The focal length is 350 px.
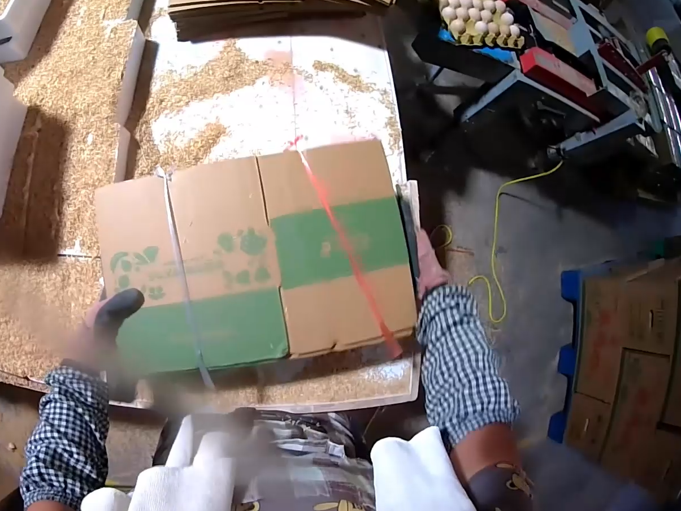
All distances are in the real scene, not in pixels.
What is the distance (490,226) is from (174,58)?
1.383 meters

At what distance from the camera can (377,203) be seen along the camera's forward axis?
470 millimetres

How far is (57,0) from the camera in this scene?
16.57 inches

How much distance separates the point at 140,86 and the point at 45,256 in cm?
37.6

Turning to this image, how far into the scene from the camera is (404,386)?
2.056 ft

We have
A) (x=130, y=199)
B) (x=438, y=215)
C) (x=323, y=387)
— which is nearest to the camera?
(x=130, y=199)

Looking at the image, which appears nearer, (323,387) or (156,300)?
(156,300)

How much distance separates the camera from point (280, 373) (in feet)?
1.888

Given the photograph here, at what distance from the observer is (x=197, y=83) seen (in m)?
0.563

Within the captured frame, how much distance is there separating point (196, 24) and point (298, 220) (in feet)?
1.554

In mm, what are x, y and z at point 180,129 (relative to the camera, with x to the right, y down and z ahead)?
(-286, -232, 555)

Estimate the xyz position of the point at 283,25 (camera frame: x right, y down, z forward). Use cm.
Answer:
(-9.5, -47.0, 59.2)

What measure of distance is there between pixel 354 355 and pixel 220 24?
691 mm

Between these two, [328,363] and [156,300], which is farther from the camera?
[328,363]

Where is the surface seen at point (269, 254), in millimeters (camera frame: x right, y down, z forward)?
(-90, -1, 437)

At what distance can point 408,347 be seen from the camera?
0.638 m

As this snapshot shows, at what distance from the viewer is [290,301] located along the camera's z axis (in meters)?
0.447

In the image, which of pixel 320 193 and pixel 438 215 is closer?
pixel 320 193

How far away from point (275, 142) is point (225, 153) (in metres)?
0.094

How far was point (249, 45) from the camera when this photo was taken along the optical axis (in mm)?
593

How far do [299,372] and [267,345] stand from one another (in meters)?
0.175

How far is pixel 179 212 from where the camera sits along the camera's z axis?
0.421 metres

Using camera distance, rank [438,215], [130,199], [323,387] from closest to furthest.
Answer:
1. [130,199]
2. [323,387]
3. [438,215]
